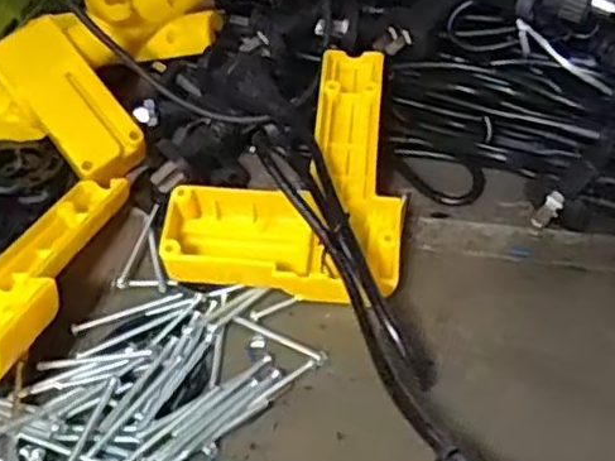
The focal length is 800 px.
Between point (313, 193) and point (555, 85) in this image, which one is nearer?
point (313, 193)

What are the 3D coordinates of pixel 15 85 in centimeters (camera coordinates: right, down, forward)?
(-17.1, -8.5, 46.4)

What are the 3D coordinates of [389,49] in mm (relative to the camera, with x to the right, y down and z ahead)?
(47, -104, 456)

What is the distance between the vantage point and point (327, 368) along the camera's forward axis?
0.374m

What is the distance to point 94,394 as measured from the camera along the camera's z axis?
36.6 centimetres

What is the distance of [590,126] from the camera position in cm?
43.7

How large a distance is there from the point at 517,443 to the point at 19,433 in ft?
0.702

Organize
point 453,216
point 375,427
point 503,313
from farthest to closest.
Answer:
point 453,216 > point 503,313 > point 375,427

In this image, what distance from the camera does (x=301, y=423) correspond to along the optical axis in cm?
35.4

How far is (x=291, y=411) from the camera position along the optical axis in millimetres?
358

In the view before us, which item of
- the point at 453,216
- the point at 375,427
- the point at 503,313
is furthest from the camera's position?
the point at 453,216

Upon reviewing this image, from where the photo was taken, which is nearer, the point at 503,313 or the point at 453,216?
the point at 503,313

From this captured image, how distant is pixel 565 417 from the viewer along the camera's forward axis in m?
0.343

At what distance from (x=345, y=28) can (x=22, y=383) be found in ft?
0.857

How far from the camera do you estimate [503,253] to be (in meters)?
0.410

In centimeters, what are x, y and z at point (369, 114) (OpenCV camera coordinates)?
(3.3, -6.3, 42.9)

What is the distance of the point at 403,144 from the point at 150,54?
0.598ft

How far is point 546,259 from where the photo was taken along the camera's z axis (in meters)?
0.401

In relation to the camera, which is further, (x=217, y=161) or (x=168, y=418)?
(x=217, y=161)

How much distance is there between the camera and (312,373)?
369 millimetres

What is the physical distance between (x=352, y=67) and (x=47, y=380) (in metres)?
0.230

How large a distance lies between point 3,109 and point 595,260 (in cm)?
35.3

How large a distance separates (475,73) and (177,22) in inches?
7.57
